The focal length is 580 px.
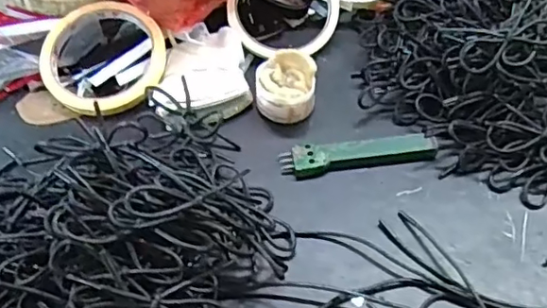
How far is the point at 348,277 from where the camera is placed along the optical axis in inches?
13.67

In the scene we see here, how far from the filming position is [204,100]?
42.3 cm

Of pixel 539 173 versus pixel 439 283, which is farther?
pixel 539 173

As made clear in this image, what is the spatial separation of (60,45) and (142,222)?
214mm

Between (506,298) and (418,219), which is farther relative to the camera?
(418,219)

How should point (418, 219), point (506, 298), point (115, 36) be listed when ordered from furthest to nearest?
1. point (115, 36)
2. point (418, 219)
3. point (506, 298)

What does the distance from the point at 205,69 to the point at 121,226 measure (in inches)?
7.00

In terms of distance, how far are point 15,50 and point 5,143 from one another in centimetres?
7.3

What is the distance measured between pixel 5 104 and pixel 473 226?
352mm

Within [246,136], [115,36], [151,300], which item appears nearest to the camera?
[151,300]

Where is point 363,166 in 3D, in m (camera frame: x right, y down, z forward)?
(0.063, 0.009, 0.405)

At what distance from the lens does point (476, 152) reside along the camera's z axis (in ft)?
1.312

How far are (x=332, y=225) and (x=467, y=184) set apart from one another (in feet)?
0.331

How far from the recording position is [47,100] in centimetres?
44.1

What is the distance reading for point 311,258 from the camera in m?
0.357

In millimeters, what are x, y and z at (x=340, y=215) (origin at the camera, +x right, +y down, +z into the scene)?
(44, 40, 377)

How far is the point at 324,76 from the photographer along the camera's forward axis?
0.472m

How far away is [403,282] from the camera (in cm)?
34.9

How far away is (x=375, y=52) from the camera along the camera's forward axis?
0.472m

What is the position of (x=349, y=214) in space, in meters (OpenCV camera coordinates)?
(0.049, 0.040, 0.378)

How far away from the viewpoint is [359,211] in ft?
1.244

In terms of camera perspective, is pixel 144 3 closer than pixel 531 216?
No

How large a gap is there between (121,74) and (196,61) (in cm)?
5.7
